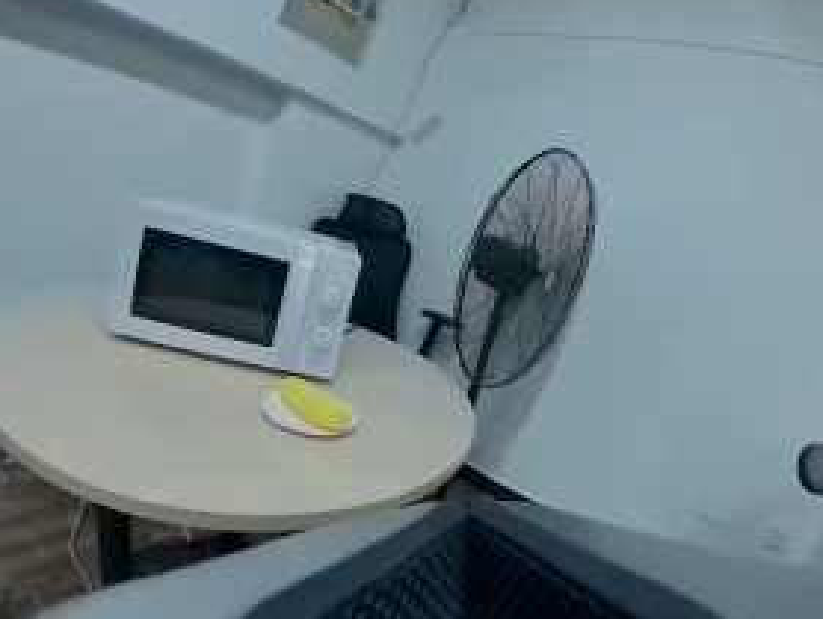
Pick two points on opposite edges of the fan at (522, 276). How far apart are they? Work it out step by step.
Actual span ≈ 37.9 cm
Edge pixels: (468, 245), (570, 305)
Span in the image = sqrt((570 - 468)^2 + (305 - 245)^2) = 118 px
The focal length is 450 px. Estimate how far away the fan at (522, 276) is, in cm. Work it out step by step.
Depth = focal length * actual span / span in the image = 450 * 37.9 / 118 = 144.5 cm
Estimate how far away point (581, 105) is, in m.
1.80
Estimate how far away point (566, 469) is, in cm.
175.4
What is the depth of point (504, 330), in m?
1.50
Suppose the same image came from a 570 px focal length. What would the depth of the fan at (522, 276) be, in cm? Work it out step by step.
Depth = focal length * actual span / span in the image = 570 * 37.9 / 118 = 183.1 cm
